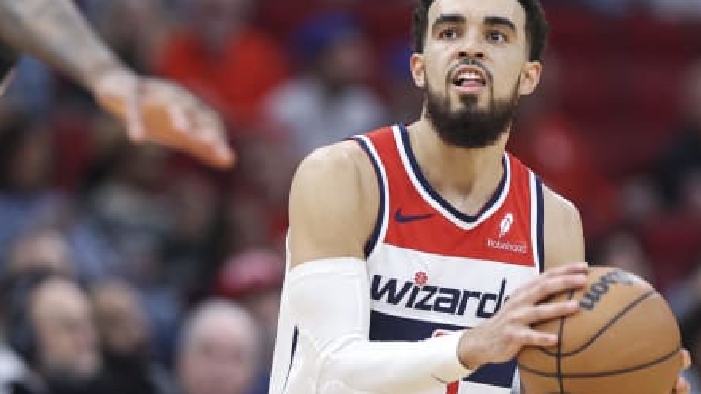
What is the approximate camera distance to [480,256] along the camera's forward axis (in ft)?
29.2

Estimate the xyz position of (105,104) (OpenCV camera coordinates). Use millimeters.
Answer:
(-479, -182, 6729)

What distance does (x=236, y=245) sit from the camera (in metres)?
19.4

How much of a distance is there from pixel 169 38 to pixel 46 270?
5.82 metres

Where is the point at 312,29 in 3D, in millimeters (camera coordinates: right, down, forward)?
(-258, -1136, 23275)

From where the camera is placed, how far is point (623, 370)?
8.01 meters

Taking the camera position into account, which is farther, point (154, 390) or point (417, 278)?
point (154, 390)

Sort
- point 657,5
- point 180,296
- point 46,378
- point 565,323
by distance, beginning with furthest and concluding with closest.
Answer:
point 657,5 > point 180,296 > point 46,378 > point 565,323

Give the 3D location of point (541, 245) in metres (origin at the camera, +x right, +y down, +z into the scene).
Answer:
(0.51, 0.13, 9.16)

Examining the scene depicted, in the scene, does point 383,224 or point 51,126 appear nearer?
point 383,224

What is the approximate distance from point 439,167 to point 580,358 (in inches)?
49.9

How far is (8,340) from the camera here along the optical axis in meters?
16.0

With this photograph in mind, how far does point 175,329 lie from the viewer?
18720mm

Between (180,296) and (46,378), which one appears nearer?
(46,378)

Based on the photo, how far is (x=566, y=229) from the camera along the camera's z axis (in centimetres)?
936

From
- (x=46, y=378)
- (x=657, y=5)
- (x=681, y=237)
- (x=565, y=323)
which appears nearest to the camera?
(x=565, y=323)

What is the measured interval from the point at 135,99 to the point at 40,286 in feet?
29.0

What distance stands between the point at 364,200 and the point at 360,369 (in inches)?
26.9

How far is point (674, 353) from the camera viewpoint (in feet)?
26.7

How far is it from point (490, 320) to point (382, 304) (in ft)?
2.96

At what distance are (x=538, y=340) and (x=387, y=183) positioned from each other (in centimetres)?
124

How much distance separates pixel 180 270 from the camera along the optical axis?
19.2m

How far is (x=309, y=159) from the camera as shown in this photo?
8899 millimetres
